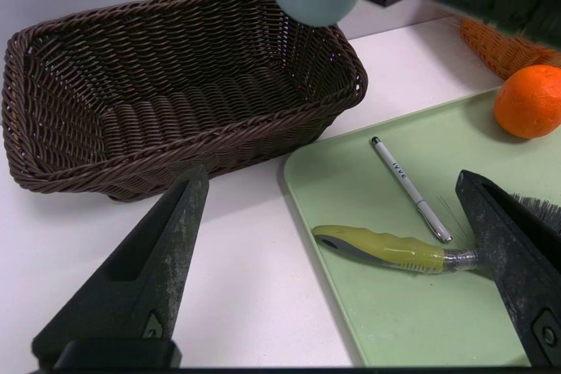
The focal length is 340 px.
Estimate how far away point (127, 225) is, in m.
0.332
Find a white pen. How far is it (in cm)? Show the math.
Pixel: (410, 187)
Edges: (372, 138), (448, 242)
Size in the image = √((448 − 372)² + (242 − 138)²) = 129 px
Actual size ≈ 13.8 cm
Depth = focal length × actual size / size in the image = 340 × 13.8 / 129 = 36.4 cm
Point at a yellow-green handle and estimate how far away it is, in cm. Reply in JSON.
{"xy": [389, 250], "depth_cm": 29.2}
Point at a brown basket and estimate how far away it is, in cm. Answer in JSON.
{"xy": [129, 130], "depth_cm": 37.7}
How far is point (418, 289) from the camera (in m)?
0.302
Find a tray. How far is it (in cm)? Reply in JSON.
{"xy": [415, 322], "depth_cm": 28.7}
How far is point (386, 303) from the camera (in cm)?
29.5
